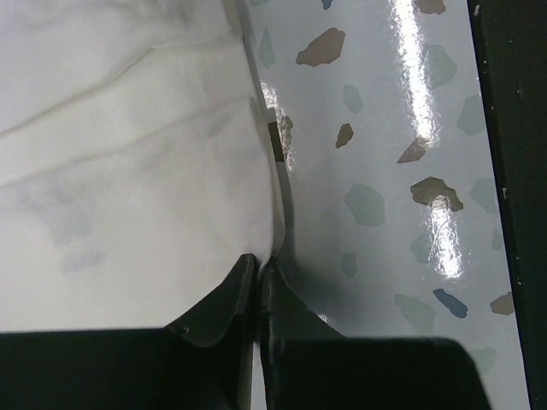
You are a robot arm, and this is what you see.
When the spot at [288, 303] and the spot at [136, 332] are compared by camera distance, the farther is the spot at [288, 303].
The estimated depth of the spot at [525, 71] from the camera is 4.6 inches.
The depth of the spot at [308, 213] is 5.7 inches.
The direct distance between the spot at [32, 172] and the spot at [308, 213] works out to 5.6 inches.
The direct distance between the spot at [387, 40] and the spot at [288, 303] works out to 4.2 inches.
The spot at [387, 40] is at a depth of 5.0 inches.
